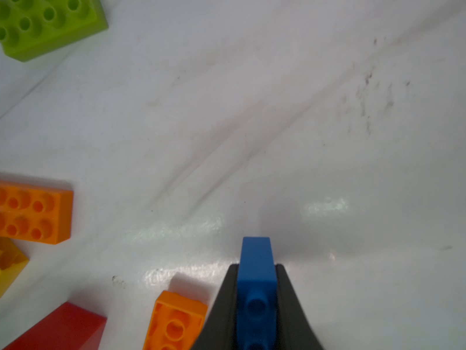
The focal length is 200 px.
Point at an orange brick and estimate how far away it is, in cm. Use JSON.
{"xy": [26, 212], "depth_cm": 12.3}
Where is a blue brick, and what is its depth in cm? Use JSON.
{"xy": [257, 280], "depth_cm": 7.6}
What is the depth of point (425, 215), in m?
0.128
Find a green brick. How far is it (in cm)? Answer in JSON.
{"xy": [38, 26], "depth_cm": 11.9}
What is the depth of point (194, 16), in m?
0.127
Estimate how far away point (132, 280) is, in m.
0.134
